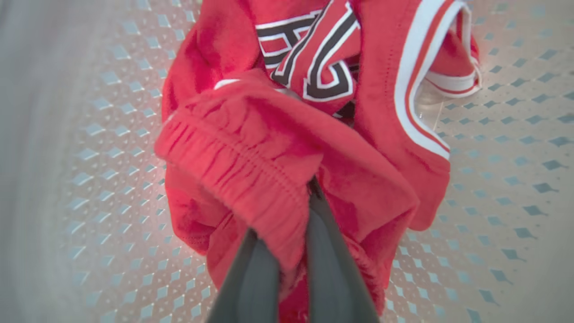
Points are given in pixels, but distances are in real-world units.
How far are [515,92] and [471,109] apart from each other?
0.096ft

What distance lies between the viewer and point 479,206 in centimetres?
14.0

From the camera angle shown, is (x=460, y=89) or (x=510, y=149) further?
(x=460, y=89)

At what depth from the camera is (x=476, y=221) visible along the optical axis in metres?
0.14

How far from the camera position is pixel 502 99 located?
0.14 meters

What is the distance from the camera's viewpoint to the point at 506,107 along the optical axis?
0.457 ft

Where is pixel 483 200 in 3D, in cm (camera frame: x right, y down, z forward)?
(12.8, 3.0, 13.9)

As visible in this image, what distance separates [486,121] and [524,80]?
0.03 meters

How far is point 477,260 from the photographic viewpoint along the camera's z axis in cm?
13.1

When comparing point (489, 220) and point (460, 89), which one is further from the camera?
point (460, 89)

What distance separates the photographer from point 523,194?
0.387 ft

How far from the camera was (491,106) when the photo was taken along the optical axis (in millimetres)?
149

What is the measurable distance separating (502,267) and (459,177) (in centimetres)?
6.2

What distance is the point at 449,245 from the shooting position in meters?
0.15

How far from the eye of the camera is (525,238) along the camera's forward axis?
0.11 meters

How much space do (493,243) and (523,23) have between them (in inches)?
5.38

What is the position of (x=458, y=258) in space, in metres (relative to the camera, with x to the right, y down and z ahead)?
(0.114, 0.069, 0.143)

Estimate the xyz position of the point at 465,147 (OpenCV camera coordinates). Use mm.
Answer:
(133, -6, 160)

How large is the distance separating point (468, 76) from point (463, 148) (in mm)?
52

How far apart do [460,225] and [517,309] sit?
0.178 feet
